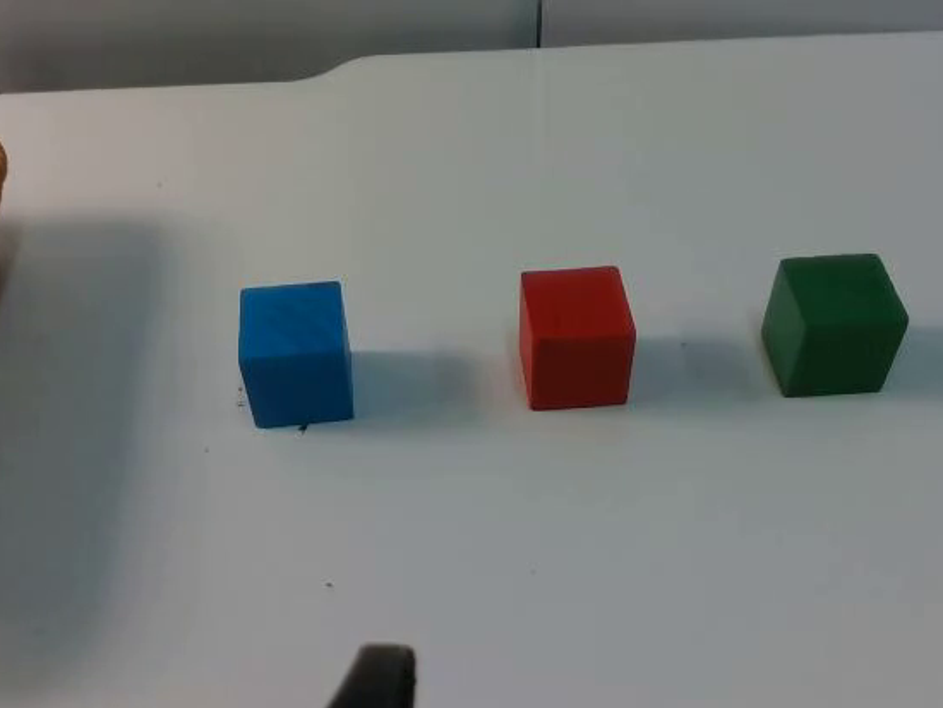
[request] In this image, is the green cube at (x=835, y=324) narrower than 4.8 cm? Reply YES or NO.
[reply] NO
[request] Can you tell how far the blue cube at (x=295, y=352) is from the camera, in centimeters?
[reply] 47.3 cm, roughly.
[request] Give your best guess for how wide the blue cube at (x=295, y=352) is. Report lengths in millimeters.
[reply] Just about 49 mm.
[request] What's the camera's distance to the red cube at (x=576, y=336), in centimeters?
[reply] 47.2 cm.
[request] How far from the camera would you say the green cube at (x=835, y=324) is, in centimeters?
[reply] 47.2 cm.
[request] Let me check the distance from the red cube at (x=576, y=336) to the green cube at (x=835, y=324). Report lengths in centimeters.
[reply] Roughly 11.6 cm in a straight line.
